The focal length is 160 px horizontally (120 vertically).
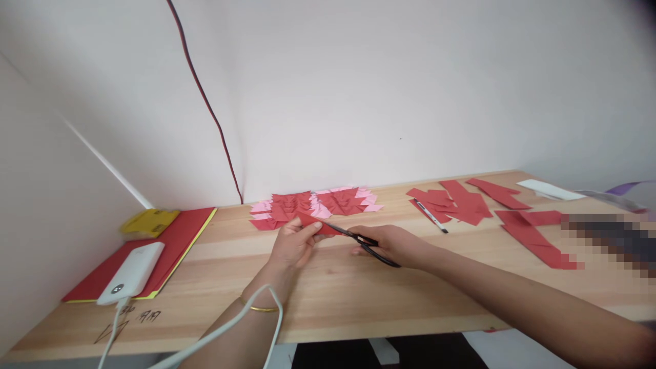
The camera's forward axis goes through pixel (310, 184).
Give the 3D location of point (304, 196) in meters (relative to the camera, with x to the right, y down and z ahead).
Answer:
(-0.019, 0.049, 0.498)

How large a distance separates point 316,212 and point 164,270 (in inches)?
15.72

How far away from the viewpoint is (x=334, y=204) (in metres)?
0.454

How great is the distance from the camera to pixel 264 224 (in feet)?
1.469

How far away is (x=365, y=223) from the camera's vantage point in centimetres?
39.8

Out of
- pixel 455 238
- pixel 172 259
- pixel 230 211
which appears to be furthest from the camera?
pixel 230 211

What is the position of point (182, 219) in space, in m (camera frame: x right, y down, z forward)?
(-0.423, 0.153, 0.533)

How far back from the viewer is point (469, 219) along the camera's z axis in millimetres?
368

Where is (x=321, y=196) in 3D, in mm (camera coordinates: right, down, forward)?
(32, 48, 491)

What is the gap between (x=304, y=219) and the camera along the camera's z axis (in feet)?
0.986

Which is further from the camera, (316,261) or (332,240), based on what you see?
(332,240)

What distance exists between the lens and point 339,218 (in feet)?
1.395

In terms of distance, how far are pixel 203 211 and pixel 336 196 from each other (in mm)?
454

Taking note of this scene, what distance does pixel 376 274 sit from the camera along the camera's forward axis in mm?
302

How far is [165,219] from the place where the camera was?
52.8cm

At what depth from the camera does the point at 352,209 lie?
438mm

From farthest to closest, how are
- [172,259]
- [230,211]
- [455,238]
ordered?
[230,211] → [172,259] → [455,238]

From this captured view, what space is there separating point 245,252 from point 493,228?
0.558 m

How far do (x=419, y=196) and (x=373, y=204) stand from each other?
0.439ft

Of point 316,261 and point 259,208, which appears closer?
point 316,261

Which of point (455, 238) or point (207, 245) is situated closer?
point (455, 238)

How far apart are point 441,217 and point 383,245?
226 millimetres

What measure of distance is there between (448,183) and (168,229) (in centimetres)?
87.6
